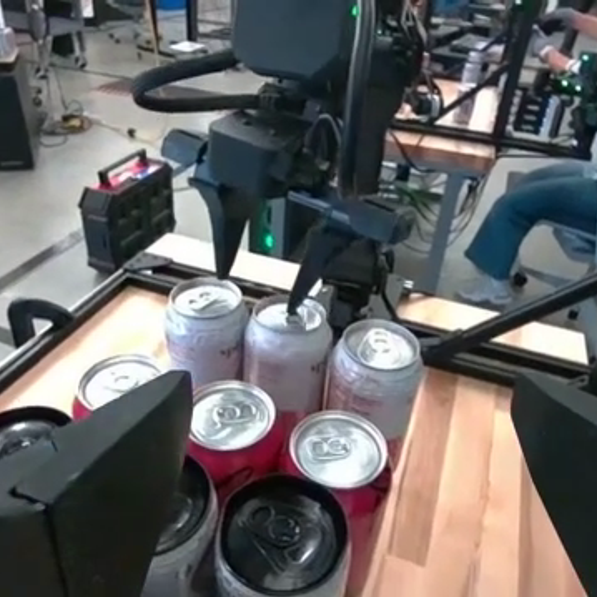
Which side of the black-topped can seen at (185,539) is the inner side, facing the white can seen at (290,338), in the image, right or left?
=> right
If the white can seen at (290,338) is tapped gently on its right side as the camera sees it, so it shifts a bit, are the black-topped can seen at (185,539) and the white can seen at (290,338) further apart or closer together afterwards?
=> closer together
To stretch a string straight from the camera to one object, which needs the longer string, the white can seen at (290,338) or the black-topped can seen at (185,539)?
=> the white can
